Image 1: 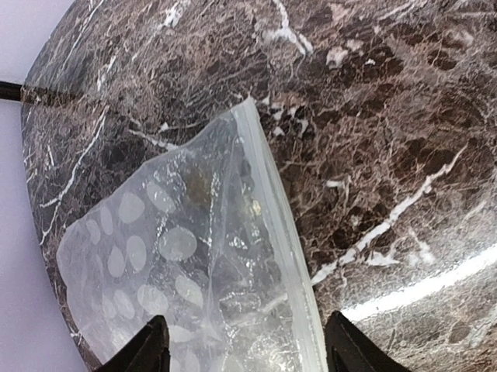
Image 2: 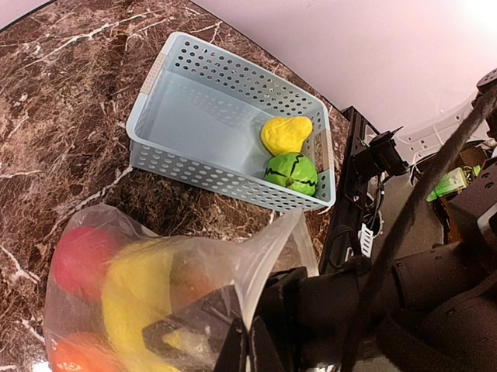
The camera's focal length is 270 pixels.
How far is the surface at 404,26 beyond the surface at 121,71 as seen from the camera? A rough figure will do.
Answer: 3 inches.
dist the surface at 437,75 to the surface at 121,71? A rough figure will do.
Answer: 28 inches.
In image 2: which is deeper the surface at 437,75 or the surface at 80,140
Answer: The surface at 437,75.
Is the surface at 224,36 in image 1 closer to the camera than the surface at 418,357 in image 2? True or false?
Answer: False.
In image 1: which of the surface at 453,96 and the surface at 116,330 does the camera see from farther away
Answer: The surface at 116,330.
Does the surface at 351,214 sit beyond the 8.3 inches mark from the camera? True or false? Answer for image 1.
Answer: False.
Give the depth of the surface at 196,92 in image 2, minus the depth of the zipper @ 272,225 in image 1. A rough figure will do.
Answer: 10 inches.
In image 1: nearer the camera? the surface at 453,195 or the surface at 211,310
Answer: The surface at 453,195.
